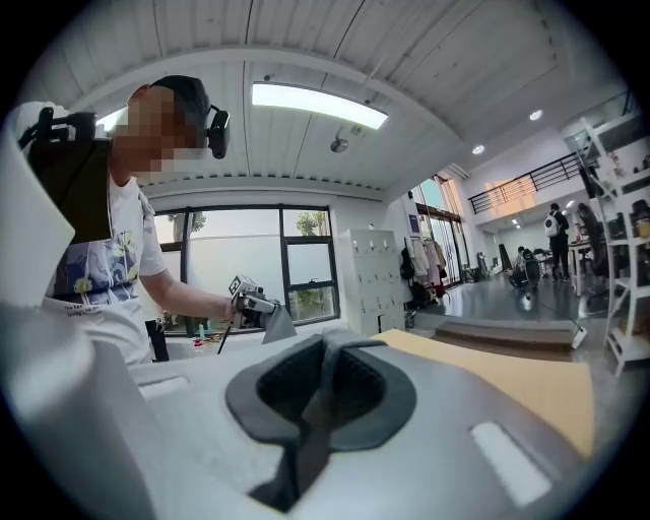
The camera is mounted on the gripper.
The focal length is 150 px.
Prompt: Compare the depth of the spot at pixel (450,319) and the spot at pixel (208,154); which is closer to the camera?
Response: The spot at pixel (208,154)

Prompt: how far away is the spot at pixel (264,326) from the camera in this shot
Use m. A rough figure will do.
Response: 0.4 m

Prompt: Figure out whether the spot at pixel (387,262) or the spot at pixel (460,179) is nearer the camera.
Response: The spot at pixel (387,262)

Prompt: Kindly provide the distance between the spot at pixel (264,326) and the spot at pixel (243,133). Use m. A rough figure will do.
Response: 2.1 m

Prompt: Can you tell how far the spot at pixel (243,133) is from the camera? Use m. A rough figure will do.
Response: 1.4 m

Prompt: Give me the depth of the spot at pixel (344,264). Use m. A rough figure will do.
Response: 2.5 m

